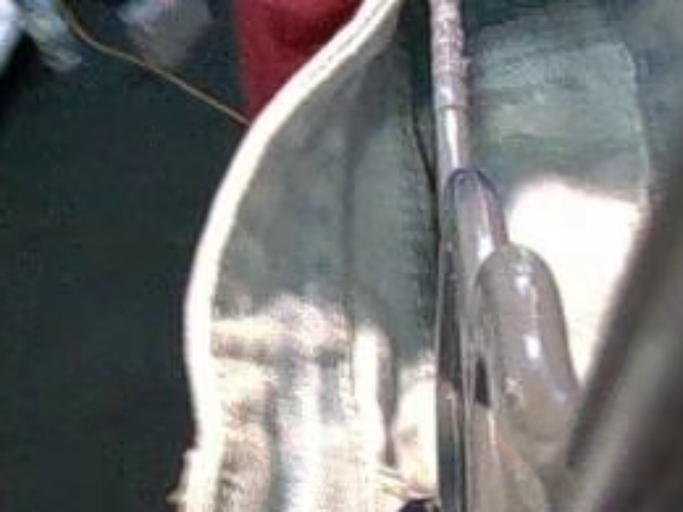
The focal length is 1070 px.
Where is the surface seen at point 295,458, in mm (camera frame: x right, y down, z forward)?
(-5, 22, 113)

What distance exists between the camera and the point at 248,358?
0.371ft

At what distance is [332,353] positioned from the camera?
0.387 feet

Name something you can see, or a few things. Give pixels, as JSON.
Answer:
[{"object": "silver metal hanger", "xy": [476, 400]}]

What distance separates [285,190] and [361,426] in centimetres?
2.8

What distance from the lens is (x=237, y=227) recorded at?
0.11 m

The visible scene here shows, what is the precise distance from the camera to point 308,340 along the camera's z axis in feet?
0.38

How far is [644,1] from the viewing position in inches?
4.91

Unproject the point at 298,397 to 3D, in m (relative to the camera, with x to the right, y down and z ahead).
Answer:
(-0.005, 0.016, 0.115)

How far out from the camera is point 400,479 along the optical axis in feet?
0.39

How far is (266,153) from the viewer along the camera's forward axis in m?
0.11

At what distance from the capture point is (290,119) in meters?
0.11
